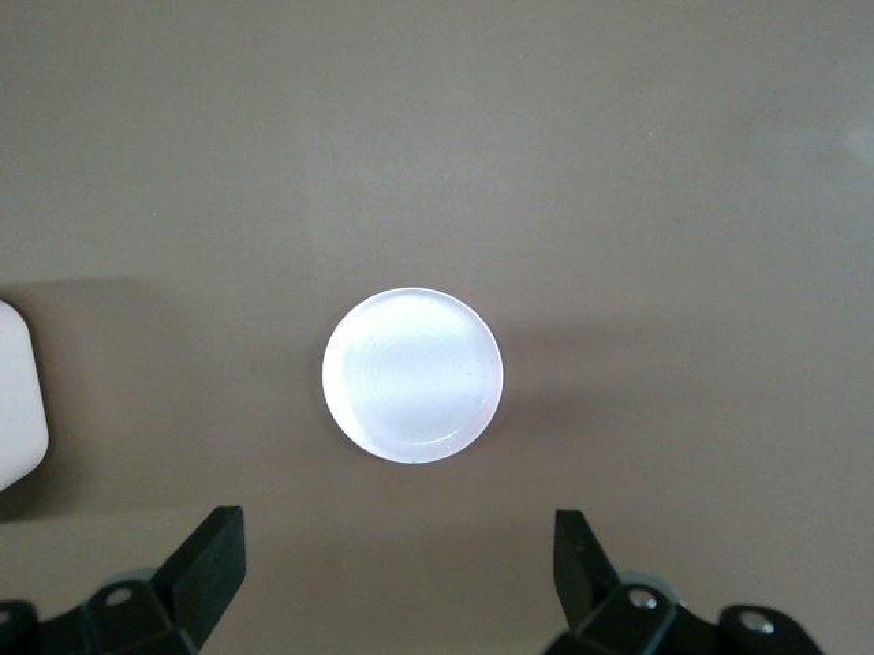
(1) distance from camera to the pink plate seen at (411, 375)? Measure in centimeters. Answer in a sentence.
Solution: In camera coordinates, the pink plate seen at (411, 375) has a depth of 56.0 centimeters.
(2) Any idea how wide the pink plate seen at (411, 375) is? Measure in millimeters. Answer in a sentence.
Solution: The pink plate seen at (411, 375) measures 186 millimeters across.
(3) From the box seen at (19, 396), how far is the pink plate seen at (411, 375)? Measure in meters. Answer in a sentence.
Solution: Measured point to point, the box seen at (19, 396) and the pink plate seen at (411, 375) are 0.388 meters apart.
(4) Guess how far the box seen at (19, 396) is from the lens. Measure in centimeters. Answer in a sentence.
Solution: The z-distance from the camera to the box seen at (19, 396) is 51.8 centimeters.
